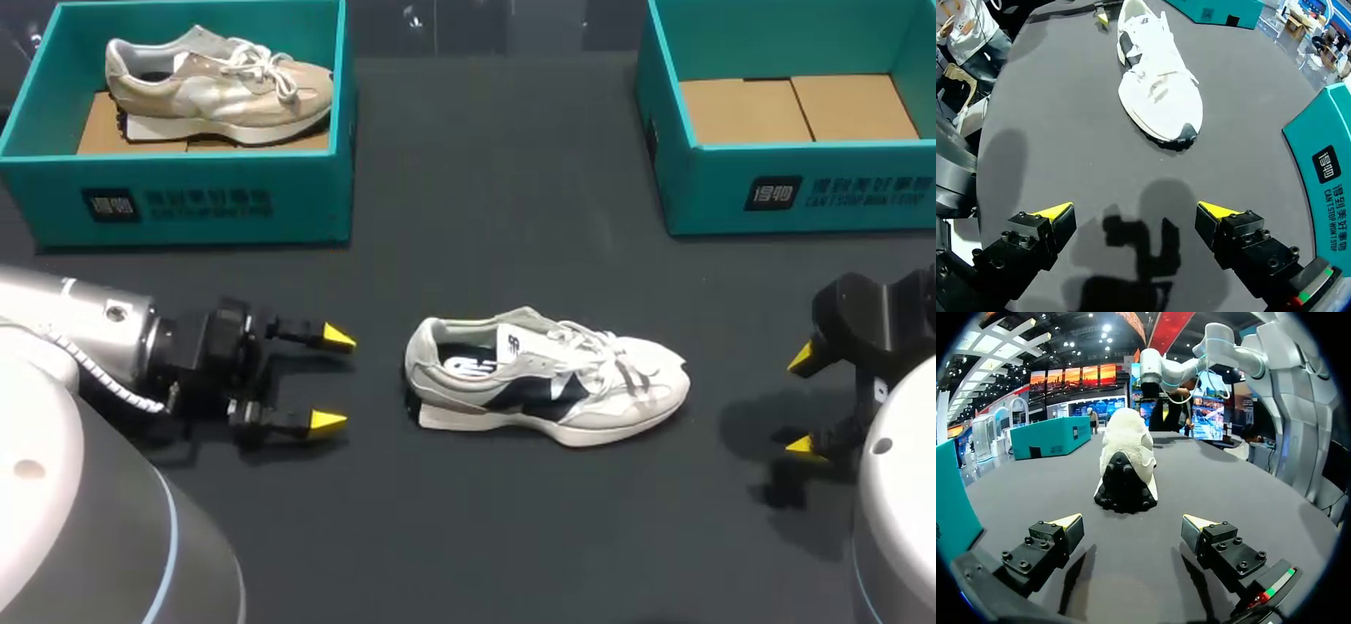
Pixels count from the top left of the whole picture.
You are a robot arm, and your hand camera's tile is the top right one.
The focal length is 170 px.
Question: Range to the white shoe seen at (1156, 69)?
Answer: 19.7 centimeters.

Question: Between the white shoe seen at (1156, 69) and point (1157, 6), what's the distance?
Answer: 49.1 centimeters.

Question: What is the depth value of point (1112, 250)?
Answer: 18.9 centimeters.

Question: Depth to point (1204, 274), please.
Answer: 17.6 centimeters.

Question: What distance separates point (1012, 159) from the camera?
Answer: 22.6 centimeters.

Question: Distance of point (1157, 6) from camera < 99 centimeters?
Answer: Yes.

